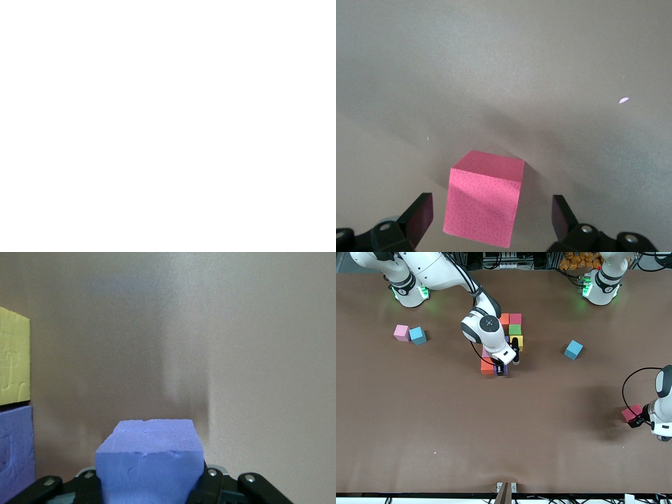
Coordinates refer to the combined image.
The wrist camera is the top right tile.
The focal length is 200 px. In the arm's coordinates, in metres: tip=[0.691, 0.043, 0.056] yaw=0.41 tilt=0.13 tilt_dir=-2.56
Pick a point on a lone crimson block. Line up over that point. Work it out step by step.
Lone crimson block: pixel (485, 202)
Going straight down, the gripper lands at: (493, 203)
Offset right in the image ≈ -0.006 m
Offset up in the image ≈ 0.001 m
Image right, in the arm's axes = (cos(yaw), sin(yaw)) = (cos(0.41), sin(0.41)) = (0.917, 0.399)
Image up, in the arm's axes = (-sin(yaw), cos(yaw)) = (-0.399, 0.917)
Move = offset right * image right + offset up * image up = -0.006 * (0.917, 0.399) + 0.001 * (-0.399, 0.917) = (-0.006, -0.001) m
Goal = tip + move = (0.691, 0.043) + (-0.006, -0.001) = (0.685, 0.042) m
Length of the move = sqrt((-0.006)^2 + (-0.001)^2) = 0.006 m
Lined up already (within 0.02 m)? 0.006 < 0.02, so yes
